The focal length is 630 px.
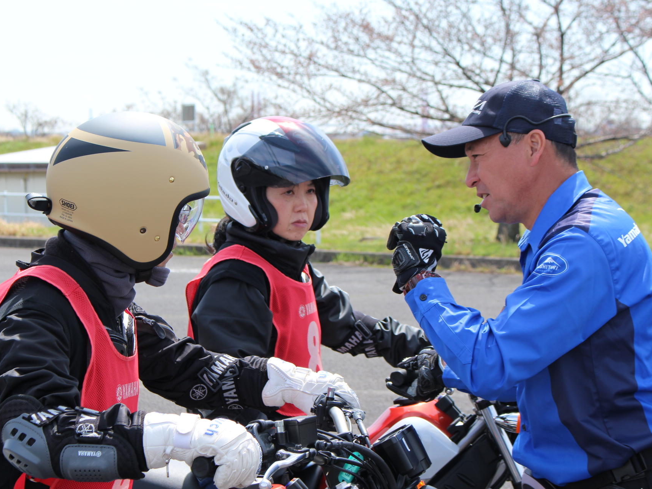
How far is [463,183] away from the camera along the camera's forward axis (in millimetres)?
22237

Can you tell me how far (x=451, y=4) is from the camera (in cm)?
1181

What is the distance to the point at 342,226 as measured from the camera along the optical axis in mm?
18381

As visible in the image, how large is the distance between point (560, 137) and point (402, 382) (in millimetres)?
1179

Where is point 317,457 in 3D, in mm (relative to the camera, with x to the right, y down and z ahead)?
(-22, 568, 1688)

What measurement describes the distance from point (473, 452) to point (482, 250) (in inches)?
387

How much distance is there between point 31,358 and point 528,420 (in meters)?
1.46

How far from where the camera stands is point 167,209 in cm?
214

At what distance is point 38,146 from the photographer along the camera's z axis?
3235cm

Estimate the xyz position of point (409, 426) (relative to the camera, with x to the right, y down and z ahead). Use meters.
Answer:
(0.26, 0.56, 1.95)

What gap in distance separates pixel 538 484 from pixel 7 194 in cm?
1587

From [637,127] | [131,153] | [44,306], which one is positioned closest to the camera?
[44,306]

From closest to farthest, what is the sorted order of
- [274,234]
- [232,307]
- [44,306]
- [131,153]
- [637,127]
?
[44,306] → [131,153] → [232,307] → [274,234] → [637,127]

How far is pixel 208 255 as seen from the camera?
12.6m

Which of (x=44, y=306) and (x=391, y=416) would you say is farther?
(x=391, y=416)

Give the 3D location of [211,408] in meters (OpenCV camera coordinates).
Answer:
(-0.44, 0.62, 2.40)

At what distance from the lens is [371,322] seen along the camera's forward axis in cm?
322

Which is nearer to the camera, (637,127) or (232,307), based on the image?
(232,307)

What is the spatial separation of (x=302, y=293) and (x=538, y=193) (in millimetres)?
1137

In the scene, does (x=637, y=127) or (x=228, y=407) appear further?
(x=637, y=127)

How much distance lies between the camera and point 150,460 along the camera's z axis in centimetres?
150

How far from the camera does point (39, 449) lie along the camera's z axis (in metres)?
1.50

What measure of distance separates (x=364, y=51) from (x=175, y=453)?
37.8 feet
